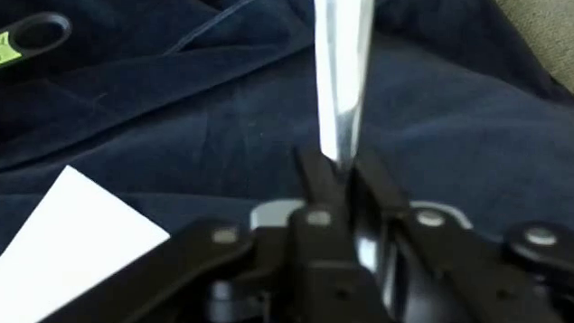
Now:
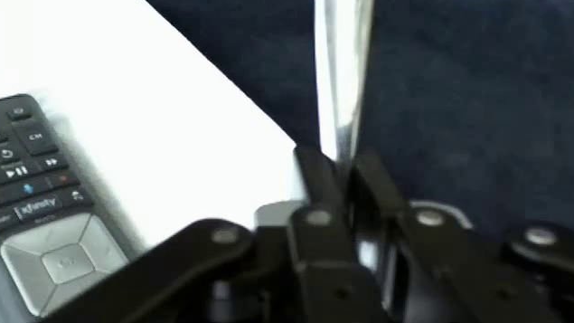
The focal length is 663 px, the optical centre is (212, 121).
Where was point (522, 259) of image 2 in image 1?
on the gripper
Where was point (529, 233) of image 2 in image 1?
on the gripper
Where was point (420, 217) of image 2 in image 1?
on the gripper
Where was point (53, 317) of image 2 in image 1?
on the gripper
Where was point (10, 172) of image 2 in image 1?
out of view
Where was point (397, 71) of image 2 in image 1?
out of view
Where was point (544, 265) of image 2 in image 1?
on the gripper
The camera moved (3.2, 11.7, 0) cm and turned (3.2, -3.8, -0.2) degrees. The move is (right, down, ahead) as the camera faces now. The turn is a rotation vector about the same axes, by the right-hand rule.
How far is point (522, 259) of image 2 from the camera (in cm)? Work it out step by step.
Match in image 1: it moves with the camera, so can't triangulate
Depth ≈ 11.5 cm
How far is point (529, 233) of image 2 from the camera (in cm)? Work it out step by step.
Match in image 1: it moves with the camera, so can't triangulate
Depth ≈ 12.1 cm
